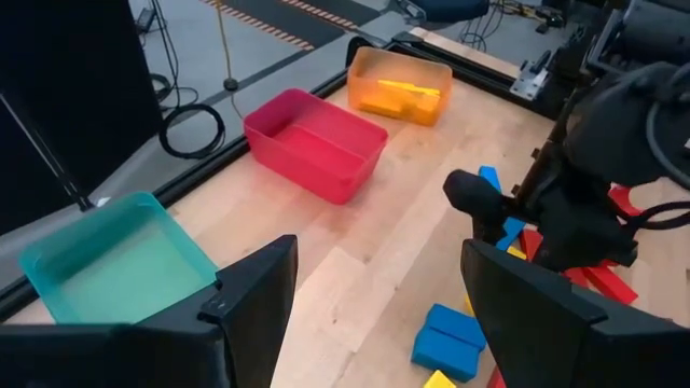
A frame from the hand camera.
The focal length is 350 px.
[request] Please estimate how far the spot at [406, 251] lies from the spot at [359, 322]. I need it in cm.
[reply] ~11.7 cm.
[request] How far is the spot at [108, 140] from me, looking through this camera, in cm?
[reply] ~141.9 cm.
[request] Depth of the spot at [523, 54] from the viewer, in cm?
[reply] ~284.8 cm.
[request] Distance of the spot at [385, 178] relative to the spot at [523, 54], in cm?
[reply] ~292.1 cm.
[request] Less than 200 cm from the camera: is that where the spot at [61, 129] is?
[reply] Yes.
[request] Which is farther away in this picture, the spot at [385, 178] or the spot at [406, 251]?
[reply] The spot at [385, 178].
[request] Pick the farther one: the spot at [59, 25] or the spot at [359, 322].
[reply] The spot at [59, 25].
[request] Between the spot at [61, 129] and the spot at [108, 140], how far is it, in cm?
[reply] ~20.0 cm.
